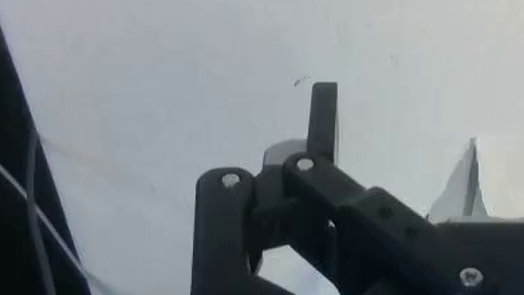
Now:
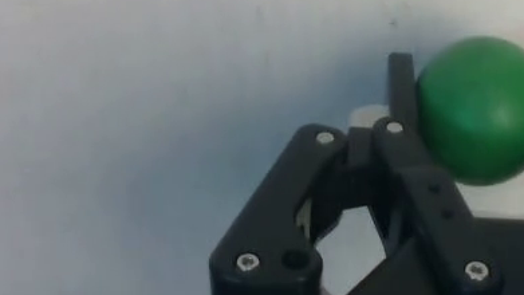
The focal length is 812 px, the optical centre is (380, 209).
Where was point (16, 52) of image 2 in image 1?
out of view
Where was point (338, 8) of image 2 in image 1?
out of view
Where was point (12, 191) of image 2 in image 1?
out of view
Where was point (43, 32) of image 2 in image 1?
out of view
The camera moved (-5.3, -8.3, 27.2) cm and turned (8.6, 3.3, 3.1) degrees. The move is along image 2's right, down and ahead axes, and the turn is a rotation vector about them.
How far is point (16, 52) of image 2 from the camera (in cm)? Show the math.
In image 1: out of view, so can't triangulate
Depth by eye ≈ 27.4 cm
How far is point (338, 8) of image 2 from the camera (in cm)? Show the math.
In image 1: out of view, so can't triangulate
Depth by eye ≈ 26.8 cm
